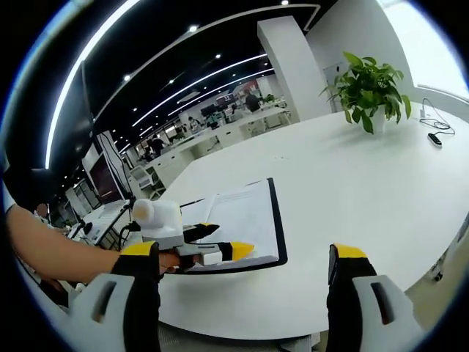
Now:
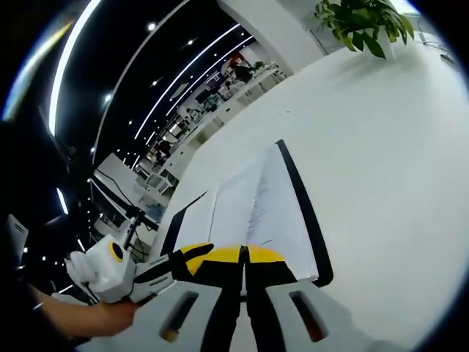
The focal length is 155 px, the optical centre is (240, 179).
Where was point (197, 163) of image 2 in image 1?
[192, 174]
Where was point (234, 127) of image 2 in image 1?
[234, 154]
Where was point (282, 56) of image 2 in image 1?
[293, 100]
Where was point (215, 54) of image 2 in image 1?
[233, 74]
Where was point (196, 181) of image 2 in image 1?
[190, 188]
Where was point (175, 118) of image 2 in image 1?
[175, 121]
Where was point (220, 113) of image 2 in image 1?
[220, 133]
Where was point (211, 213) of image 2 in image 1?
[206, 215]
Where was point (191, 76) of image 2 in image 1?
[205, 87]
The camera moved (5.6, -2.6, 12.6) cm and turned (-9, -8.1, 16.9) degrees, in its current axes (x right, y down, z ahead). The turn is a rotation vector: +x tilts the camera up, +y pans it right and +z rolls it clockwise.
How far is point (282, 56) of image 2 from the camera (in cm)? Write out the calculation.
Same point in image 1: (293, 100)
Lens distortion: too large to triangulate
Estimated depth ≈ 187.3 cm
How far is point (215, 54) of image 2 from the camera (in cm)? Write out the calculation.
Same point in image 1: (233, 74)
Lens distortion: too large to triangulate
Estimated depth ≈ 473.4 cm
